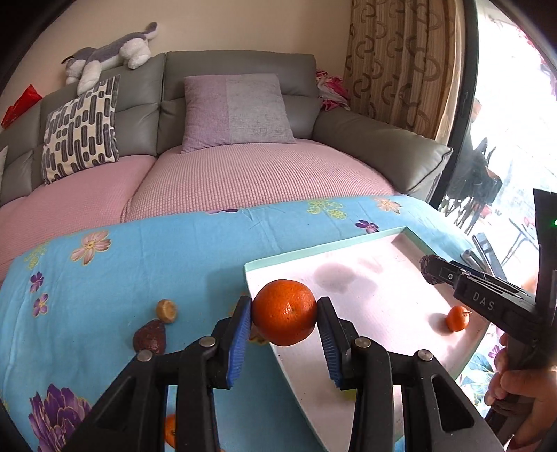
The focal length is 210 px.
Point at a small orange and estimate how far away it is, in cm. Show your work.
Location: (285, 306)
Edge pixels: (258, 330), (311, 293)
Apparent size = √((311 − 258)² + (330 − 293)²) = 65 px
True size ≈ 3.6 cm
Distance = focal length × true size / apparent size = 210 × 3.6 / 65 = 11.6 cm
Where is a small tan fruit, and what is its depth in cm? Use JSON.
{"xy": [167, 311], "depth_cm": 19.1}
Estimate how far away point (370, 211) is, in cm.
41.5
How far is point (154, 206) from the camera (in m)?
0.379
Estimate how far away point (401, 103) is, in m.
0.725
